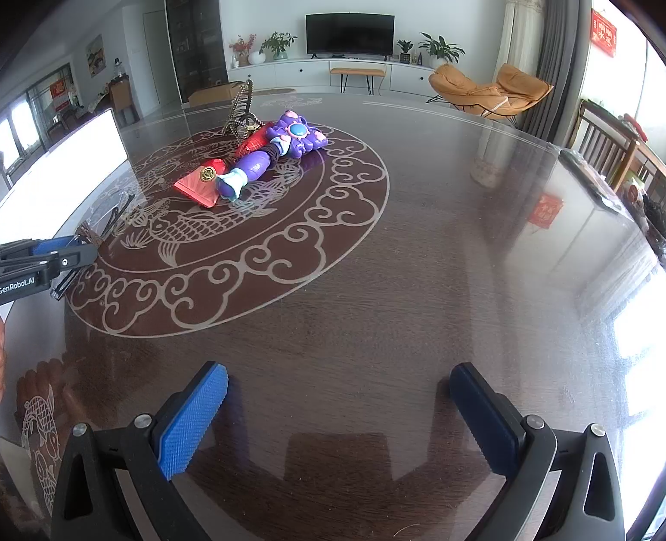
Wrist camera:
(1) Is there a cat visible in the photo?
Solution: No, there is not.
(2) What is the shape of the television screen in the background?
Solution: The television screen is rectangular.
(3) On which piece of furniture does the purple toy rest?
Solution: The purple toy rests on the large glossy table.
(4) is the spot at (203, 182) nearer to camera compared to the spot at (497, 350)
Solution: No
